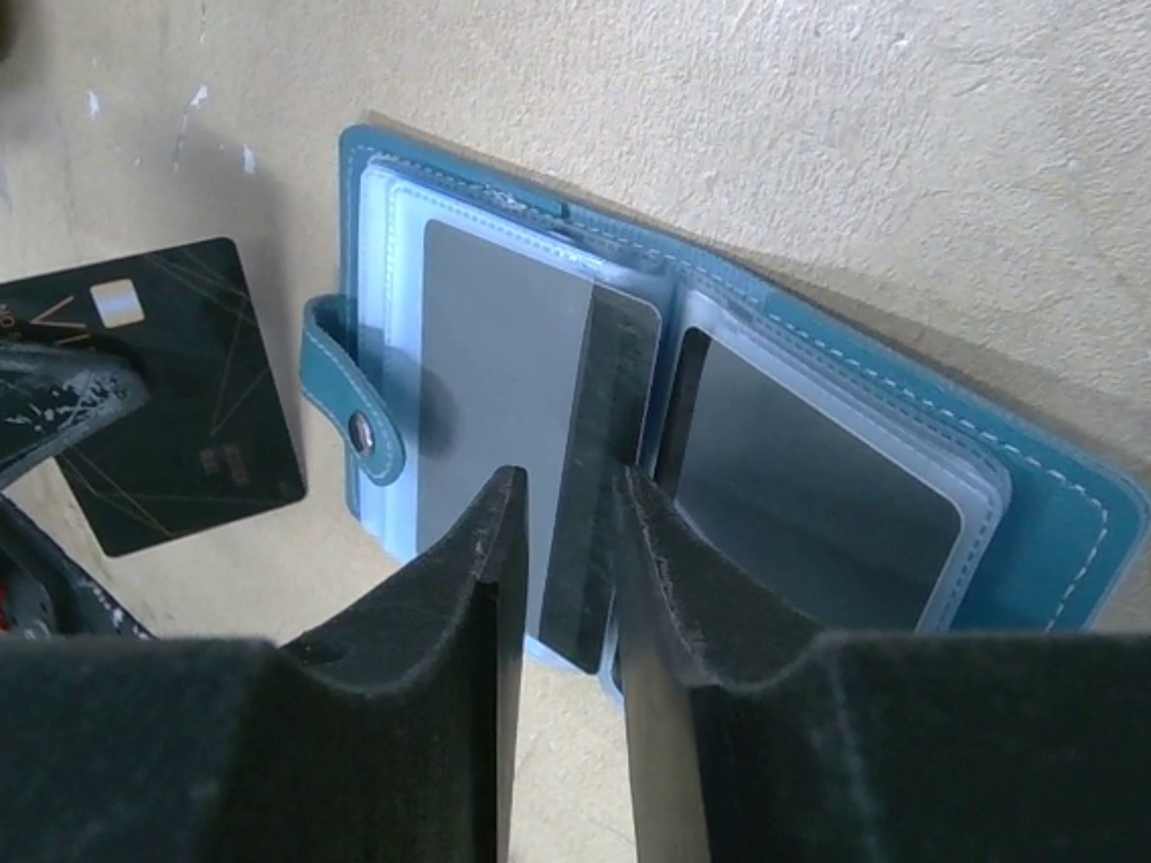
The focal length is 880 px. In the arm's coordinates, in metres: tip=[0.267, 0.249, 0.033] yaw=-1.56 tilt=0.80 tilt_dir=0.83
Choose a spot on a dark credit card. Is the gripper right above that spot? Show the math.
Dark credit card: at (187, 466)
Going straight down, the gripper lands at: (604, 458)
Offset right in the image ≈ -0.118 m
Offset up in the image ≈ -0.032 m
Image right, in the arm's axes = (cos(yaw), sin(yaw)) = (cos(-1.56), sin(-1.56)) = (0.011, -1.000)
Image up, in the arm's axes = (-sin(yaw), cos(yaw)) = (1.000, 0.011)
Move = offset right × image right + offset up × image up = -0.118 × (0.011, -1.000) + (-0.032) × (1.000, 0.011) = (-0.033, 0.118) m
Goal = tip + move = (0.267, 0.249) + (-0.033, 0.118) = (0.234, 0.367) m
Distance to move = √((-0.033)² + 0.118²) = 0.123 m
Lined up (within 0.02 m)? 0.123 ≥ 0.02, so no
